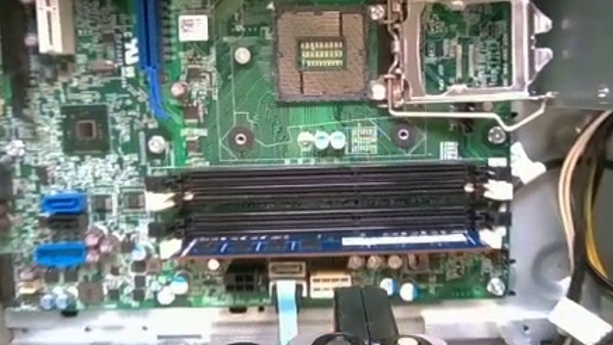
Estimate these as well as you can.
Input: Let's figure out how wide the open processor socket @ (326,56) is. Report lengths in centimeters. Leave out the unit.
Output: 3.9
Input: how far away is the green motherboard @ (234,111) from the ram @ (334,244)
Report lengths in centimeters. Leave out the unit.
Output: 7.6
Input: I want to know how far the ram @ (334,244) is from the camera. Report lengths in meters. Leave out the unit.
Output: 0.240
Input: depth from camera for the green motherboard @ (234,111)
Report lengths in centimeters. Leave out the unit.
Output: 25.6
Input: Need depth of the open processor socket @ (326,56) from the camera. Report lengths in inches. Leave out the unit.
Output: 9.9
